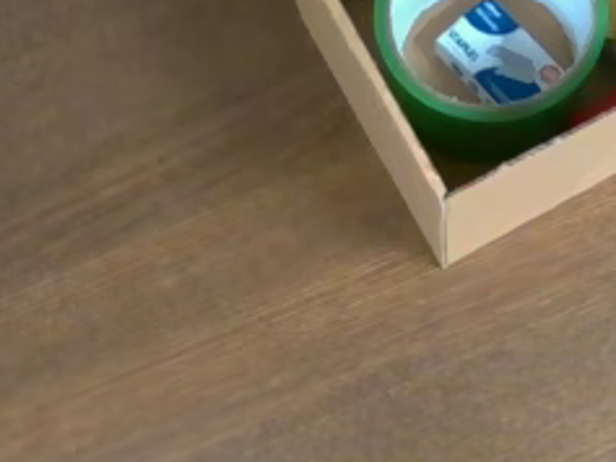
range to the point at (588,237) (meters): 0.347
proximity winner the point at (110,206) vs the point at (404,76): point at (404,76)
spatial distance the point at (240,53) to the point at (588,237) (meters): 0.176
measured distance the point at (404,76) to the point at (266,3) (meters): 0.096
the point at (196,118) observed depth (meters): 0.391
